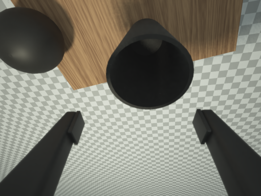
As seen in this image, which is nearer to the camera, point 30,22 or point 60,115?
point 30,22

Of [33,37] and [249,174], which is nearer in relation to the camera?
[249,174]

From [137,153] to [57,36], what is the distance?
310 millimetres

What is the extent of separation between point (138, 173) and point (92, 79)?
34.5cm

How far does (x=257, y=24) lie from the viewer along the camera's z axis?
0.531 feet

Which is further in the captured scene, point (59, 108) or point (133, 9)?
point (59, 108)

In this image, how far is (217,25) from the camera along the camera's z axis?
16.5 cm

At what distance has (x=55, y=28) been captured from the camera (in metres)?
0.149

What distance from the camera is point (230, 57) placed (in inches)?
7.40

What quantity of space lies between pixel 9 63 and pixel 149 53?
0.153 m

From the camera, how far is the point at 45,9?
0.164 metres

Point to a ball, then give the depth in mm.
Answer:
[30,40], 130 mm

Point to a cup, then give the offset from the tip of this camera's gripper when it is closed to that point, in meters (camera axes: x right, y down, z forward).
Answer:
(149, 67), offset (0.018, -0.048, 0.074)

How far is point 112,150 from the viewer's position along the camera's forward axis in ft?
1.176

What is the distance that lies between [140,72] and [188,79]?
0.213 feet

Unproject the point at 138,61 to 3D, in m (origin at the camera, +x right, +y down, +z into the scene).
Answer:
(0.010, -0.045, 0.176)

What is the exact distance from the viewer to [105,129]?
0.999 feet

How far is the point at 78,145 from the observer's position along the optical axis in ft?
1.160

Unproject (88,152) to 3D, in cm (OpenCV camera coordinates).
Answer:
(-10.9, 14.2, 37.3)
